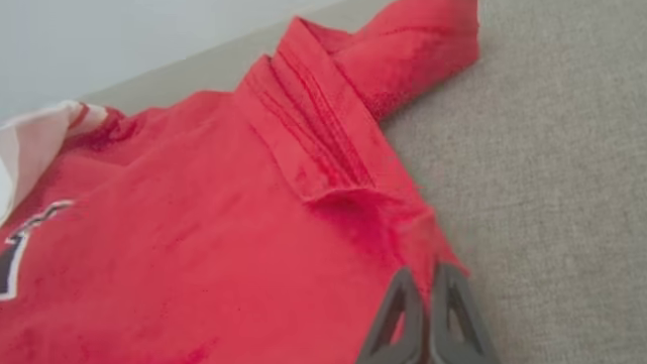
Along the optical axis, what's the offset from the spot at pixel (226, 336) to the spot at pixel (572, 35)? 2 inches.
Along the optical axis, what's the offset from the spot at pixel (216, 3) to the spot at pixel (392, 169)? -17 inches.
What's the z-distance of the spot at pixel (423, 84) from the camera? 9 inches.
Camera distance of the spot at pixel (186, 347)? 7 inches.
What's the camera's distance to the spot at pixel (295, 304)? 7 inches.
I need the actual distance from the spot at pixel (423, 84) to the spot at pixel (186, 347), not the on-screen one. 6 inches.
